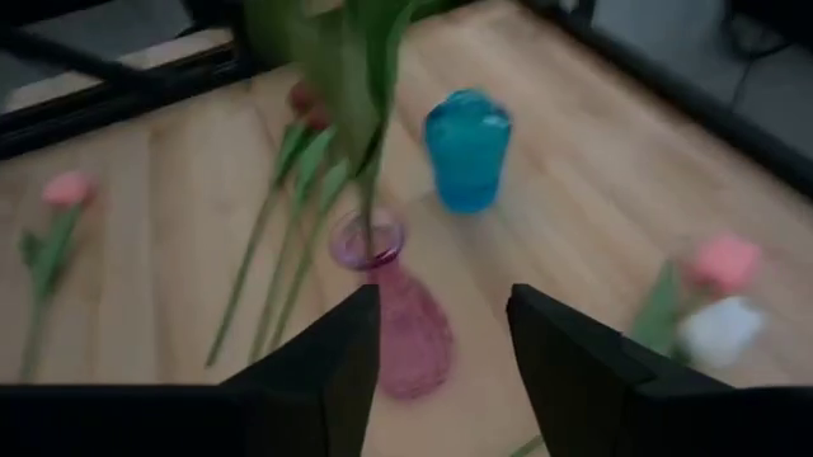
**What's the depth of the green stem at pixel (269, 202) in this frame?**
40.1 cm

**how far sideways is the green stem at pixel (269, 202) from the tool tip**
left 14.8 cm

